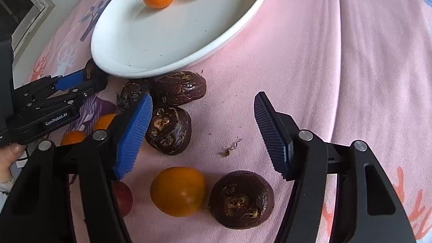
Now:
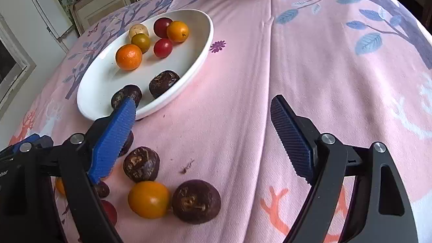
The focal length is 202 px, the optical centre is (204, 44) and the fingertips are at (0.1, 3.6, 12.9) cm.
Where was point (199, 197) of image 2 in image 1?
[252, 199]
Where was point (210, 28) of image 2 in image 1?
out of view
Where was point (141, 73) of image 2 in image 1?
[173, 13]
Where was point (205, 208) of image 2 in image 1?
[257, 215]
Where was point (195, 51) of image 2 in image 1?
out of view
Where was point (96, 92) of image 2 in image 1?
[115, 35]
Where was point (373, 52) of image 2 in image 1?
out of view
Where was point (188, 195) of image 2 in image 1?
[236, 194]
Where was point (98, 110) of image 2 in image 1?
[116, 58]
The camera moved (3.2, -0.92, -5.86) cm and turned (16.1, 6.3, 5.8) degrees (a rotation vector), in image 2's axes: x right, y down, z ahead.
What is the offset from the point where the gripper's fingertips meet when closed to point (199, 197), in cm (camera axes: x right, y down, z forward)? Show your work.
Same point in image 1: (252, 199)
Lens distortion: significant, but it mostly cancels in the depth
Without the rotation = (252, 199) rotated by (-16.1, -6.3, -5.8) degrees = (264, 303)
Disparity in y = 303 - 197 = 106 px
Pixels from centre = 303 - 44 = 259 px
Depth = (focal length * move down - pixels from centre * move ahead) / disparity = (202 * (-0.92) - 259 * (-5.86)) / 106 = (-185.84 - (-1517.74)) / 106 = 1331.9 / 106 = 12.6 cm
Right of the camera ~ -0.3 cm
Down from the camera ~ 12.0 cm
Offset = (right, down, depth) - fingertips = (-0.3, 12.0, 12.6) - (0.1, 3.6, 12.9) = (-0.4, 8.4, -0.3) cm
Would the fingertips close on that exact spot? no
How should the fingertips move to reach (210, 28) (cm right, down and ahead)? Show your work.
Same point in image 1: out of view, so can't triangulate
Depth ~ 27.8 cm
Right of the camera = (x - centre x) * depth / focal length = (210 - 204) * 27.8 / 202 = 0.8 cm
Down from the camera = (y - centre y) * depth / focal length = (28 - 44) * 27.8 / 202 = -2.2 cm
Offset = (right, down, depth) - fingertips = (0.8, -2.2, 27.8) - (0.1, 3.6, 12.9) = (0.7, -5.8, 14.9) cm
Would the fingertips close on that exact spot? no
